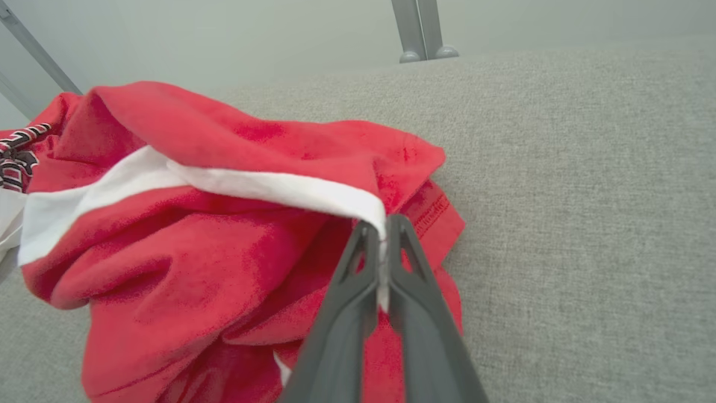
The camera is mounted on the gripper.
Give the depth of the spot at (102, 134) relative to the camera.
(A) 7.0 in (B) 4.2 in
A
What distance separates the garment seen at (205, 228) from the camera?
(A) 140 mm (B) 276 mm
A
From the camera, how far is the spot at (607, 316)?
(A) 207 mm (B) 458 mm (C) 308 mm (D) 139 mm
D
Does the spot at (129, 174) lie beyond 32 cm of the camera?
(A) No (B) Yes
A
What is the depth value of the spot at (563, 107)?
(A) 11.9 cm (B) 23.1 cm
B
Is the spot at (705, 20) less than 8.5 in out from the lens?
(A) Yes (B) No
B
